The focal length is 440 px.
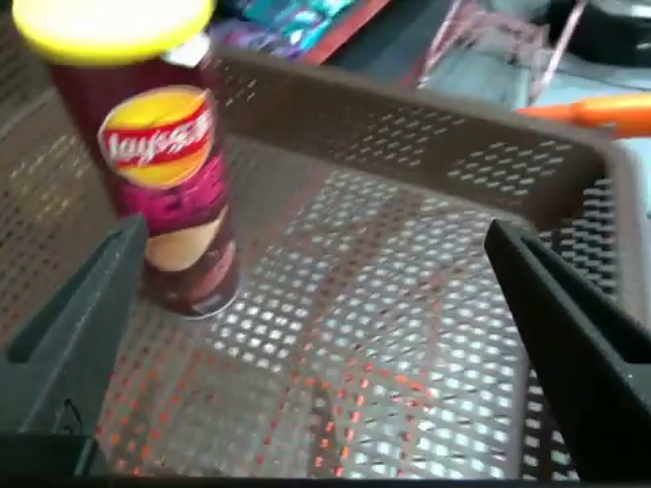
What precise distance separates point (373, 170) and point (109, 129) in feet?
0.845

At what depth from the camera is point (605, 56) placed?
2011mm

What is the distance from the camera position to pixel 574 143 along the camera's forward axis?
12.92 inches

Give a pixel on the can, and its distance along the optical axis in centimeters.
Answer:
(162, 176), 20.6 centimeters

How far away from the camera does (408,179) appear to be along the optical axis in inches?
15.54

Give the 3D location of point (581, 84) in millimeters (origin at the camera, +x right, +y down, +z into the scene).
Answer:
(1075, -675, 1955)

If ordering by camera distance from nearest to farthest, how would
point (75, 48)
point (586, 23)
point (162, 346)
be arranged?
point (75, 48) < point (162, 346) < point (586, 23)

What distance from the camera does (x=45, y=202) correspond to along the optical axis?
363mm

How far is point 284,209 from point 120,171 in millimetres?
186

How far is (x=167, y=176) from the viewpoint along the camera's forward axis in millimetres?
207

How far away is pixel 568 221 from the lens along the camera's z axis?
1.112 ft

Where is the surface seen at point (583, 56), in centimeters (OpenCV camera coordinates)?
(113.8, -83.3, 204.7)

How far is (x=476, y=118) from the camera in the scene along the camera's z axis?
0.350m

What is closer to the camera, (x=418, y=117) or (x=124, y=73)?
(x=124, y=73)

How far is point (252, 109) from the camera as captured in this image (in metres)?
0.391

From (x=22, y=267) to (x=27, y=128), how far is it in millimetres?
164

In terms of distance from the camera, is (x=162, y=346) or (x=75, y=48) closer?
(x=75, y=48)

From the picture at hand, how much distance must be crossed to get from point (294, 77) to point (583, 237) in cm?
24.6
